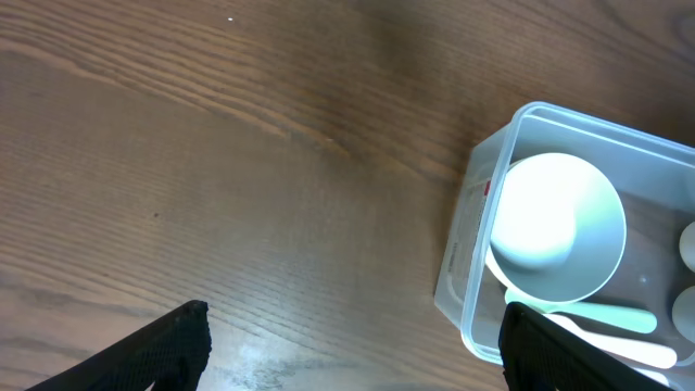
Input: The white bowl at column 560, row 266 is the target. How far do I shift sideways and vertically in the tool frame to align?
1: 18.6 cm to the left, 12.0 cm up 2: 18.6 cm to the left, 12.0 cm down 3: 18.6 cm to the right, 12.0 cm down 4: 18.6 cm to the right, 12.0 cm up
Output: 3
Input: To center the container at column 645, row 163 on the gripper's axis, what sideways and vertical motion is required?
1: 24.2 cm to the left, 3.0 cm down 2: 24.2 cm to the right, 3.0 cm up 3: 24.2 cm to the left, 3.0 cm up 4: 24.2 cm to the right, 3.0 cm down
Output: 4
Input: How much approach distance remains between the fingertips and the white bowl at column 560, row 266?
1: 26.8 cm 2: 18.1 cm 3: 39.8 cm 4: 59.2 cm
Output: 2
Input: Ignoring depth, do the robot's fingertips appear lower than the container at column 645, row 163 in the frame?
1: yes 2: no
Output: 1
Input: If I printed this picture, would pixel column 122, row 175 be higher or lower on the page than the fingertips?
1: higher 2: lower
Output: 1
